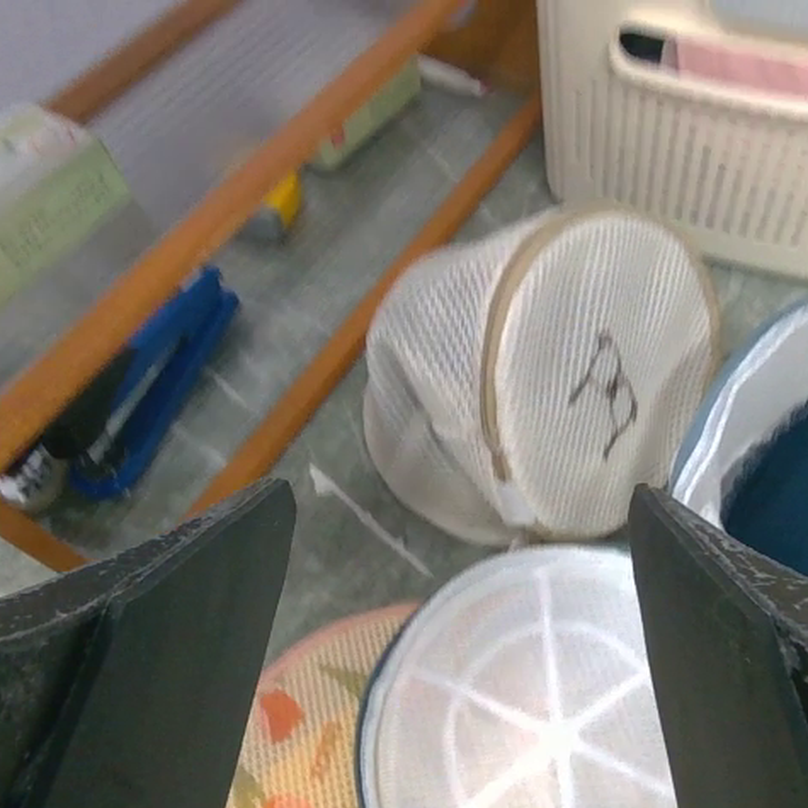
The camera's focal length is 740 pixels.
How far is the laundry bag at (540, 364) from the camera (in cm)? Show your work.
Real span ~ 13.9 cm
Edge pixels: (540, 215), (540, 536)
Span in pixels = 536 - 215 = 321 px
Depth = focal length * real span / span in pixels = 740 * 13.9 / 321 = 32.0 cm
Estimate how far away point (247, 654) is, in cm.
12.4
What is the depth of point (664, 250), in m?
0.352
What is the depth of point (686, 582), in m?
0.108
